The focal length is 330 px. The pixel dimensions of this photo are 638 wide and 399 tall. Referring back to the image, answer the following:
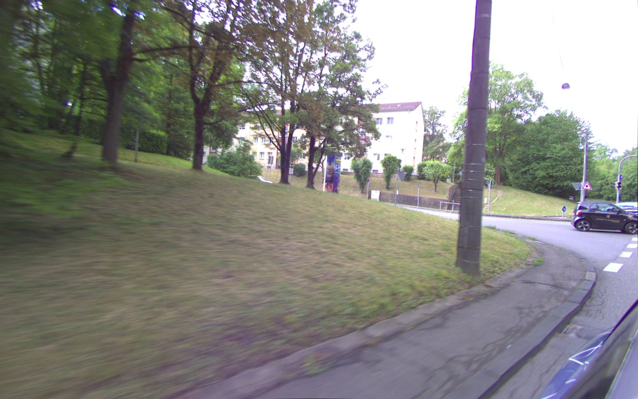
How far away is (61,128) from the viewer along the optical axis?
754 inches

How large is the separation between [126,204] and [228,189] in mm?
4316

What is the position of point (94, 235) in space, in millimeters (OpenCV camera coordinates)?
(-2911, 508, 4357)

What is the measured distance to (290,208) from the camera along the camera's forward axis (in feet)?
27.5

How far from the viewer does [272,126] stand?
24.3 metres

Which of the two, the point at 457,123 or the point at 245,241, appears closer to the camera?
the point at 245,241

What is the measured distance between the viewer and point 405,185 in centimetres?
4494

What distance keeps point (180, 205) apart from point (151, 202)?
1.83 feet

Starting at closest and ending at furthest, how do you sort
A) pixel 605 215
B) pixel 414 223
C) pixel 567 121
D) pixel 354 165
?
pixel 414 223, pixel 605 215, pixel 354 165, pixel 567 121

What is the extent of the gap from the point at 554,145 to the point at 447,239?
179ft

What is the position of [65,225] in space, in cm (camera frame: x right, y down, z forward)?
(-337, 39, 447)

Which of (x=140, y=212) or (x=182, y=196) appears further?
(x=182, y=196)

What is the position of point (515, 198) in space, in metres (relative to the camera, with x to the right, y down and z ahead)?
(27.37, 0.30, 44.90)

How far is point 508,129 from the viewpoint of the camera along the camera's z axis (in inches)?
2060

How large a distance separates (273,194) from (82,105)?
6.93 metres

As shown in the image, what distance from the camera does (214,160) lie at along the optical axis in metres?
38.1

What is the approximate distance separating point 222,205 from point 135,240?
9.75 ft

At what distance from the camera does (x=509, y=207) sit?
40.1m

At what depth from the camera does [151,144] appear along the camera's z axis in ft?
82.0

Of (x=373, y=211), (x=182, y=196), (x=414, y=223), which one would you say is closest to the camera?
(x=182, y=196)

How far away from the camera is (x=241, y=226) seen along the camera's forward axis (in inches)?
228

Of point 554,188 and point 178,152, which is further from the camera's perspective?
point 554,188

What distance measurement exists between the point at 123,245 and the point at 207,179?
8058 mm
